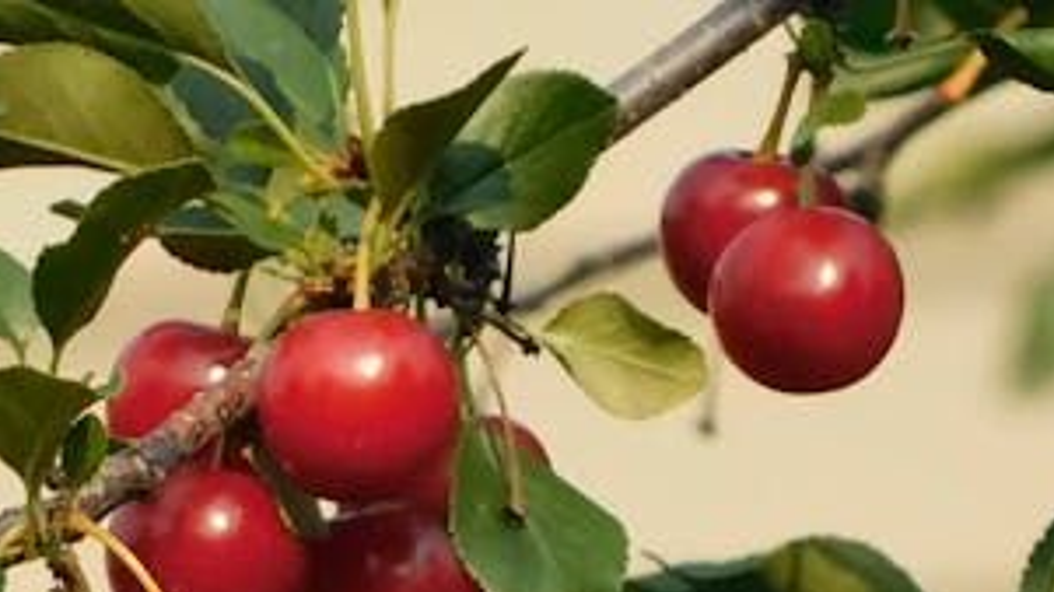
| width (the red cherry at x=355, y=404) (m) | 0.019 |
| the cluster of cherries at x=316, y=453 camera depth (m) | 0.541 |
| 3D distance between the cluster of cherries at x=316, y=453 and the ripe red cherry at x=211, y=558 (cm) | 1.8 |
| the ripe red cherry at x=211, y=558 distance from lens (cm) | 55.3 |
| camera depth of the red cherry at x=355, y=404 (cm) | 53.0 |
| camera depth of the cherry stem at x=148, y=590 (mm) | 555 |
